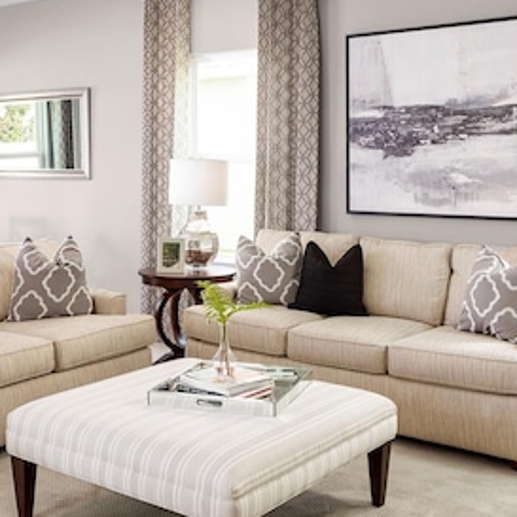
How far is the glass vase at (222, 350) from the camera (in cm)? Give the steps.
Endpoints: (218, 323), (226, 377)
Real size ≈ 20.1 cm
Apparent size = sqrt((226 - 218)^2 + (377 - 323)^2) = 55 px
Focal length ≈ 850 px
Distance = focal length * real size / apparent size = 850 * 20.1 / 55 = 310.6 cm
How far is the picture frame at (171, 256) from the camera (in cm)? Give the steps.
Endpoints: (171, 236), (171, 272)
Real size ≈ 23.3 cm
Apparent size = 272 - 236 = 36 px
Distance = focal length * real size / apparent size = 850 * 23.3 / 36 = 550.1 cm
